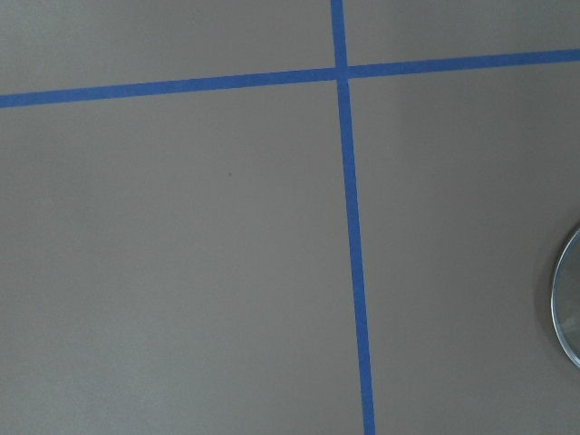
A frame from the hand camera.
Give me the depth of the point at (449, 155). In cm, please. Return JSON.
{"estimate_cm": 35.8}
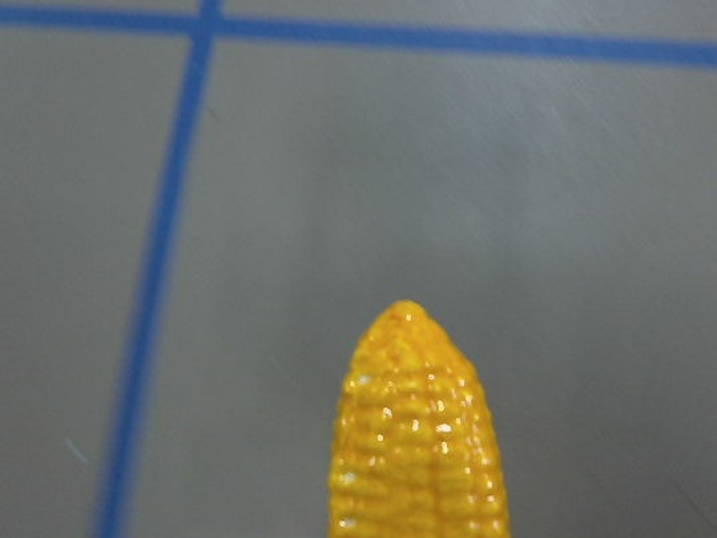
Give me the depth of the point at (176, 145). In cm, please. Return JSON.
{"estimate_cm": 24.4}
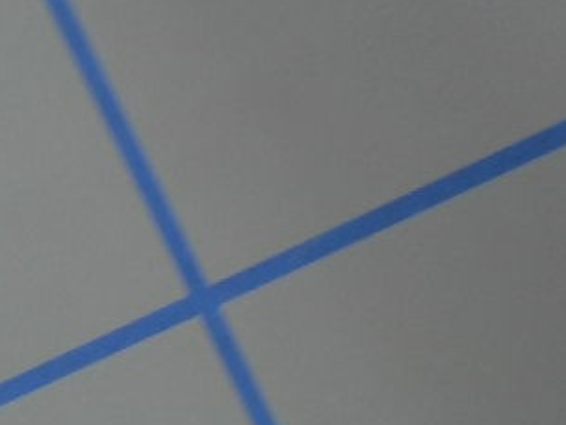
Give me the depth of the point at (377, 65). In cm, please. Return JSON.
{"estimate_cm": 38.4}
